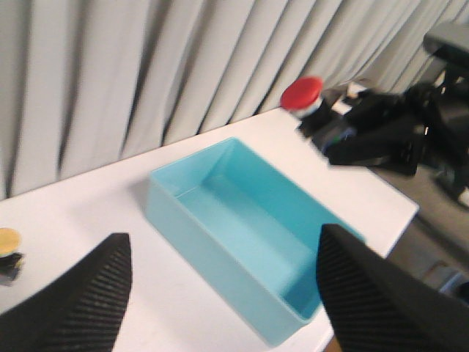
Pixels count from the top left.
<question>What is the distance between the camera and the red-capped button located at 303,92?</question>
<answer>approximately 282 millimeters</answer>
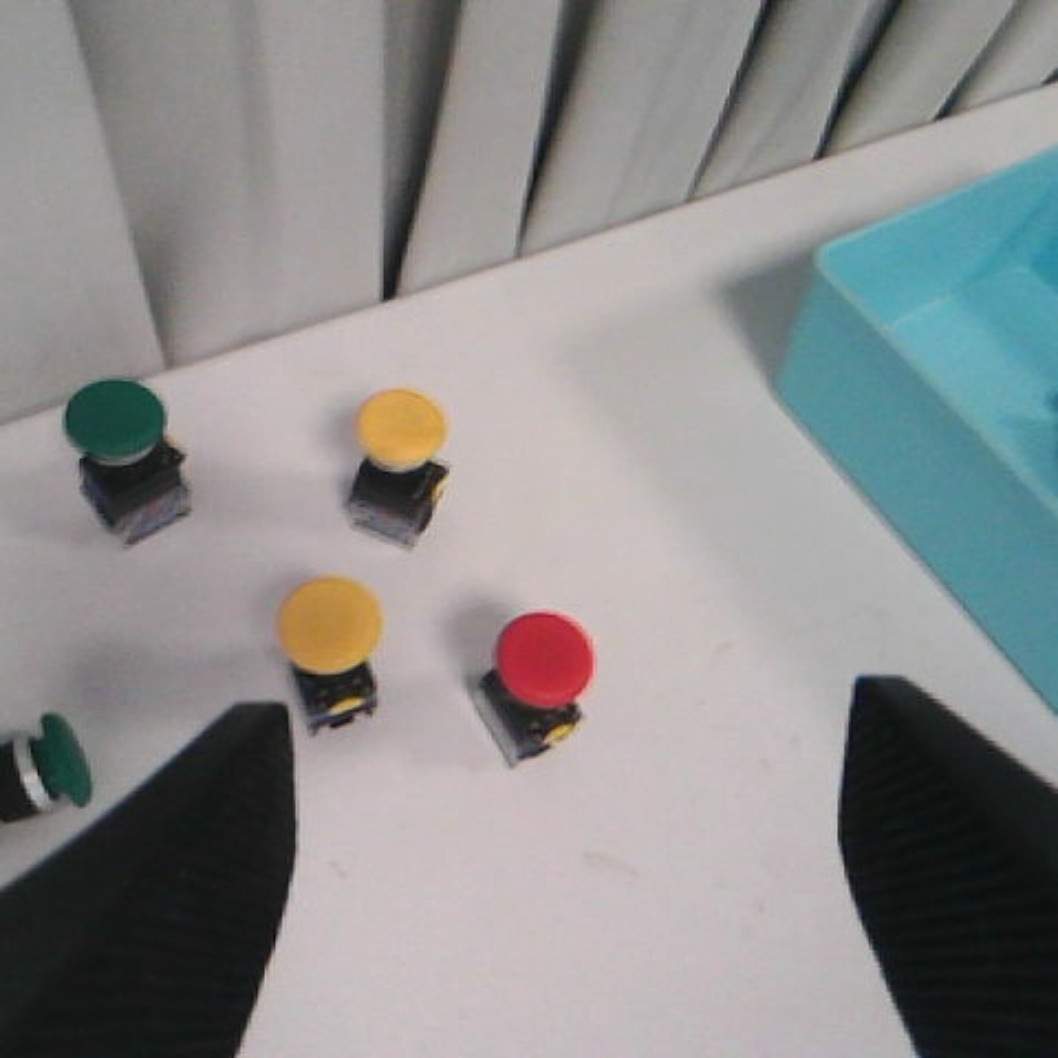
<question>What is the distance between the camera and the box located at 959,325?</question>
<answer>approximately 650 millimeters</answer>
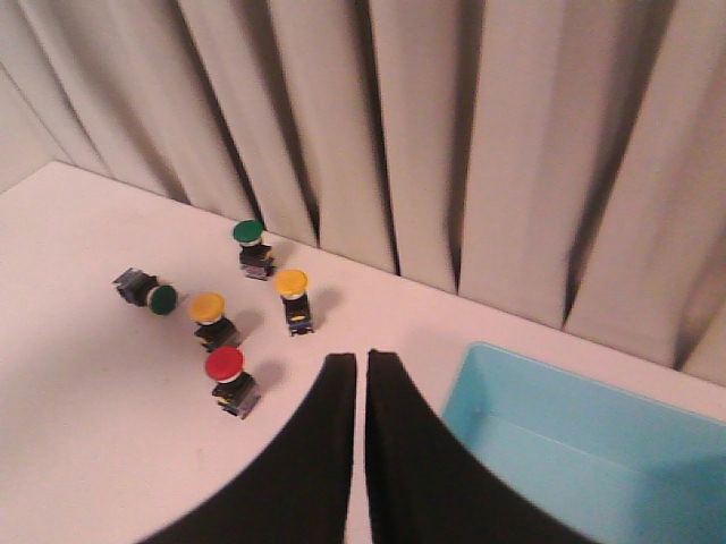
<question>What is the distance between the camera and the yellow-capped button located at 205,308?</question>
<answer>approximately 606 millimeters</answer>
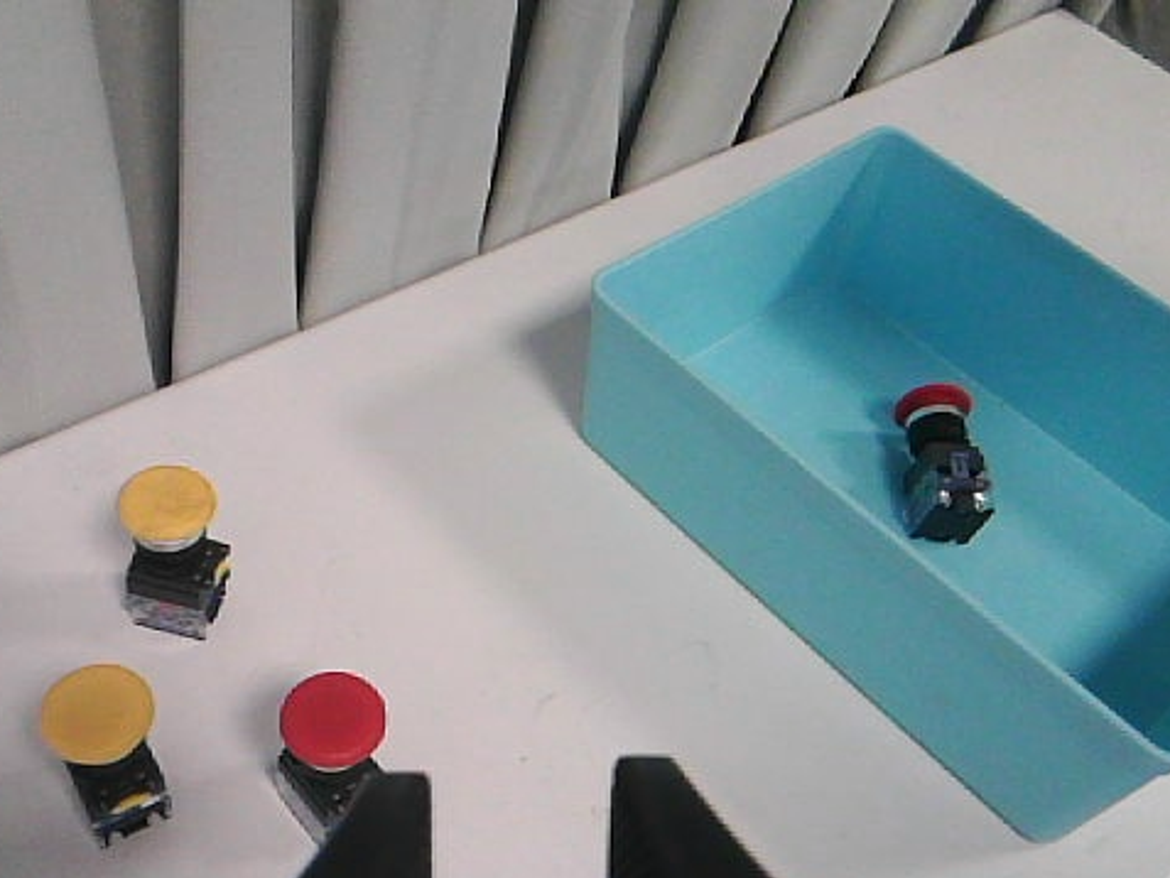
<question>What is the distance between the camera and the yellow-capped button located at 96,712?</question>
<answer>approximately 425 millimeters</answer>
